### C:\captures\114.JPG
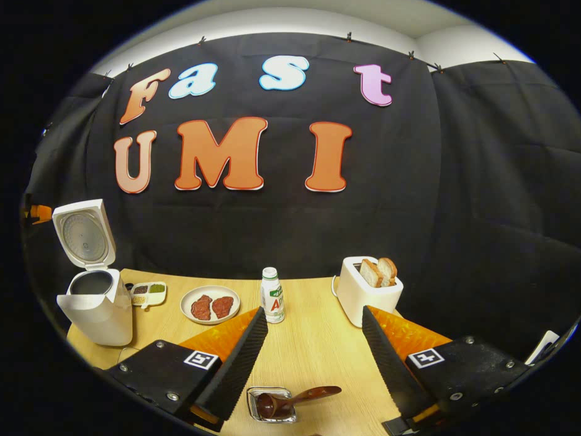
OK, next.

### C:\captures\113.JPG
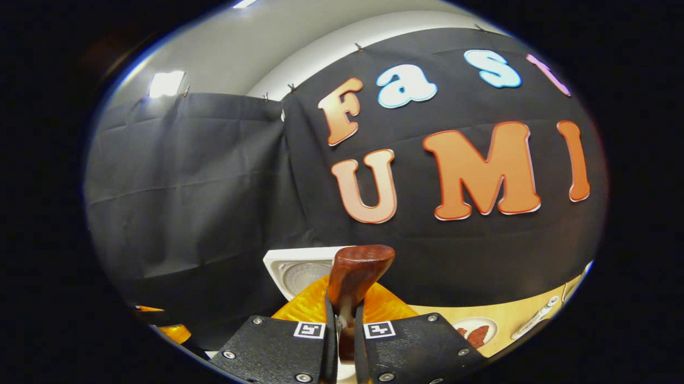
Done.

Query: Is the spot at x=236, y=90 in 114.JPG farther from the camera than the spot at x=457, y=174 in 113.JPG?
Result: yes
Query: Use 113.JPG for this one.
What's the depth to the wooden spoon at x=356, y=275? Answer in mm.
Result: 78 mm
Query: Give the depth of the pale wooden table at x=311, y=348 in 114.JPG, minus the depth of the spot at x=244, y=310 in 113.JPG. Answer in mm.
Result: -287 mm
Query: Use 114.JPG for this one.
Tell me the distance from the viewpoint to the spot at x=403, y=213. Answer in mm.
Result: 793 mm
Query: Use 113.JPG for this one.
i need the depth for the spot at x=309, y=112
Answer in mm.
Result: 869 mm
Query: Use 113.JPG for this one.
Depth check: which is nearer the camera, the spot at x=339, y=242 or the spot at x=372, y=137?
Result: the spot at x=372, y=137
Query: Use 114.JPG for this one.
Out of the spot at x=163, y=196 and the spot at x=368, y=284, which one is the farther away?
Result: the spot at x=163, y=196
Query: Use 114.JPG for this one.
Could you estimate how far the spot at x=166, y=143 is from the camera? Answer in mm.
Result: 630 mm
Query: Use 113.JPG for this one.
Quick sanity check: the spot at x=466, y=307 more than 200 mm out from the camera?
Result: yes
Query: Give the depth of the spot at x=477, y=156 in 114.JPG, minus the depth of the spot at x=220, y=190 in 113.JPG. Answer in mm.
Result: -233 mm
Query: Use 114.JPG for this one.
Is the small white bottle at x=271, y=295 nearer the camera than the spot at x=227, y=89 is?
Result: yes
